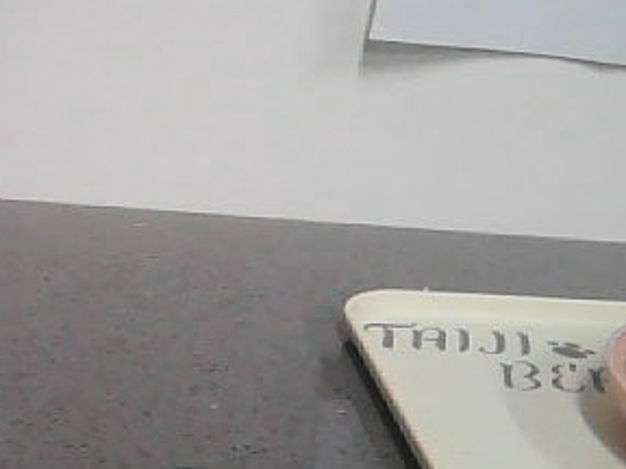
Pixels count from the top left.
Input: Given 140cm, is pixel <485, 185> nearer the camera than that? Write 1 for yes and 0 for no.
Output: 1
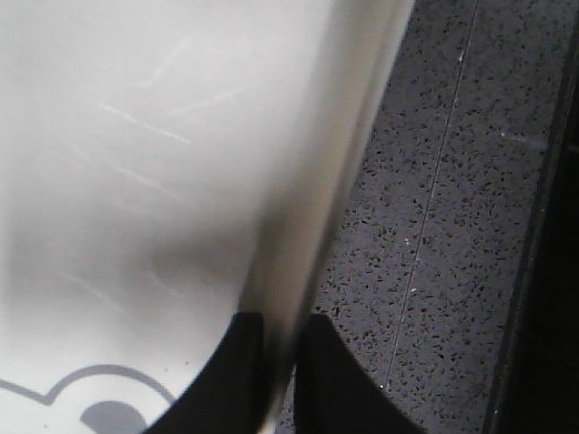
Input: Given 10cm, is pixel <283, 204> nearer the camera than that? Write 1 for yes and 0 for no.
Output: 0
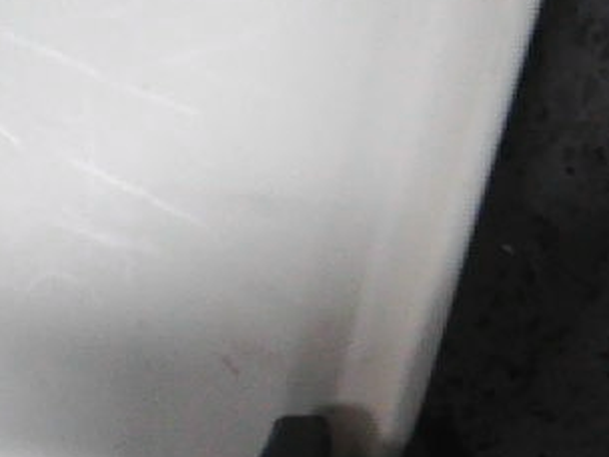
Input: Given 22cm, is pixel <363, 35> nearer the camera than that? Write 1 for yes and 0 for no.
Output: 1
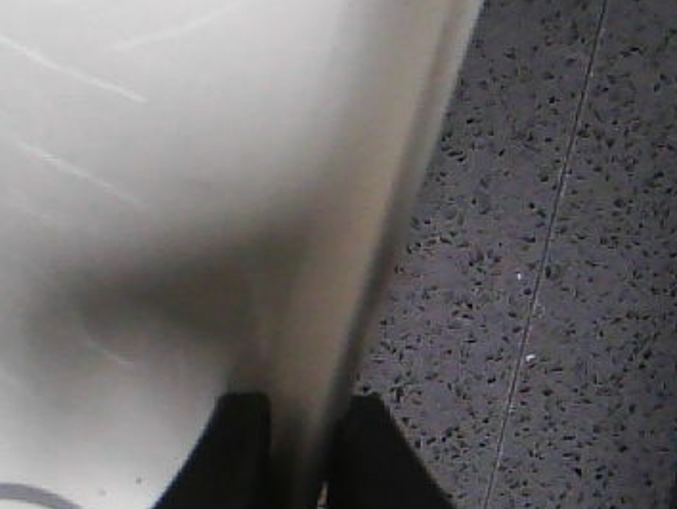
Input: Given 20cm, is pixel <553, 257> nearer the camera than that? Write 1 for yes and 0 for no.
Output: 0
